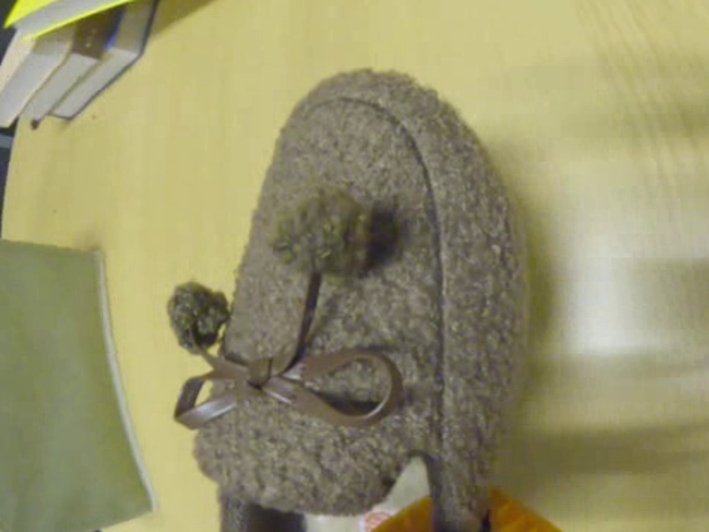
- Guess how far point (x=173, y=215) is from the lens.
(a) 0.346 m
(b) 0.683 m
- a
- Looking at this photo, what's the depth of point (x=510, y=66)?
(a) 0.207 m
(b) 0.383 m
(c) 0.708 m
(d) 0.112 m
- a
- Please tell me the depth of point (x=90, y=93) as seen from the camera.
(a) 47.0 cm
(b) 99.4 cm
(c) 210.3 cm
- a
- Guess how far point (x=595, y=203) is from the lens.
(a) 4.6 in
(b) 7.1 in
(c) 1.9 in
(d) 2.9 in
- b
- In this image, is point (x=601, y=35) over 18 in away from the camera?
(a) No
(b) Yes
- a
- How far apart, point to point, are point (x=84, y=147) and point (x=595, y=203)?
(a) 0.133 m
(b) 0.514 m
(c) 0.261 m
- b
